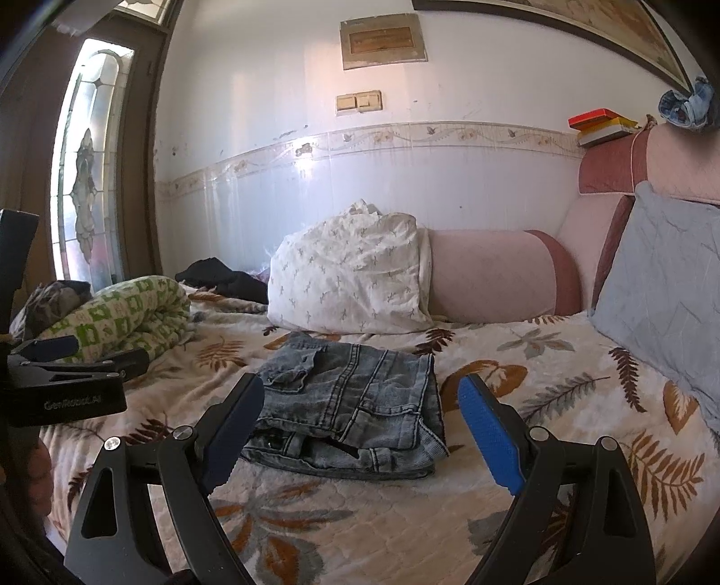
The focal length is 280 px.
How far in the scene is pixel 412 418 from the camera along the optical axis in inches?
9.53

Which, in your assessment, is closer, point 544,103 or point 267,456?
point 267,456

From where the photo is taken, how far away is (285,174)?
3.099ft

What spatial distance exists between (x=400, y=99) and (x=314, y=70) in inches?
14.81

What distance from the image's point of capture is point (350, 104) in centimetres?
82.1

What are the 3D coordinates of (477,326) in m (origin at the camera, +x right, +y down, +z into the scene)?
(0.274, 0.058, 0.590)

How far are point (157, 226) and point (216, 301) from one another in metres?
0.771

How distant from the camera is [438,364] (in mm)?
437

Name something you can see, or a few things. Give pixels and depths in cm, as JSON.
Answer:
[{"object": "pants", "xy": [350, 401], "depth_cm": 26.8}, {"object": "bed", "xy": [531, 360], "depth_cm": 40.0}]

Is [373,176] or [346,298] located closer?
[346,298]

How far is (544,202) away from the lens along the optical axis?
75.7 cm

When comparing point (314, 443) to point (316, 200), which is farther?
point (316, 200)

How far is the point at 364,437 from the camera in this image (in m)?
0.227

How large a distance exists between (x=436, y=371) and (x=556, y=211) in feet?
2.595

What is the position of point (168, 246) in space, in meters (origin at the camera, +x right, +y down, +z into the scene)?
(-0.944, -0.271, 1.132)

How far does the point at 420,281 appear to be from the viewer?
0.615m

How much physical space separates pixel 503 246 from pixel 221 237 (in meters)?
1.078

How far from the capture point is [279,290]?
64.8cm
